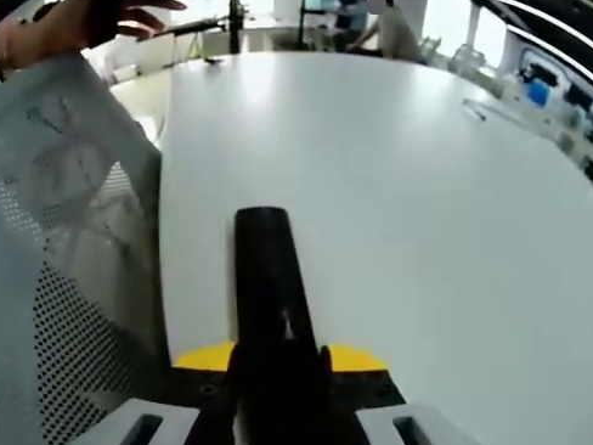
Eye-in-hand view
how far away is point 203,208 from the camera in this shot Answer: 18.5 cm
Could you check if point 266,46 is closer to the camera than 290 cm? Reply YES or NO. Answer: YES
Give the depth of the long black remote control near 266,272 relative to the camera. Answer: 13.6 cm
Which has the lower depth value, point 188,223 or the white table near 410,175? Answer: point 188,223
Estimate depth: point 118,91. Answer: 247.9 cm
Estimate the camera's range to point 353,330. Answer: 13.2 cm
